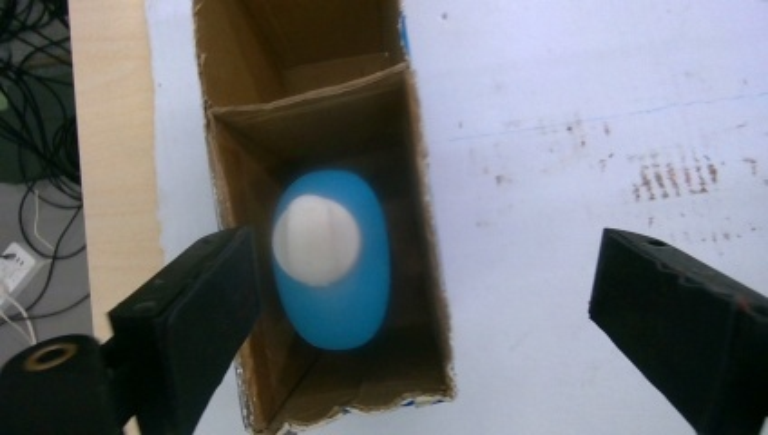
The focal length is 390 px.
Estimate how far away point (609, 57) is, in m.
0.34
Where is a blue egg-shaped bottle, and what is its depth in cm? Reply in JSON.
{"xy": [328, 223], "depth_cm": 14.3}
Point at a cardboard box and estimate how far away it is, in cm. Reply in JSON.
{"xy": [308, 77], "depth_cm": 34.9}
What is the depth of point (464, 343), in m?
0.33
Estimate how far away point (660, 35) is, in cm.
34.3
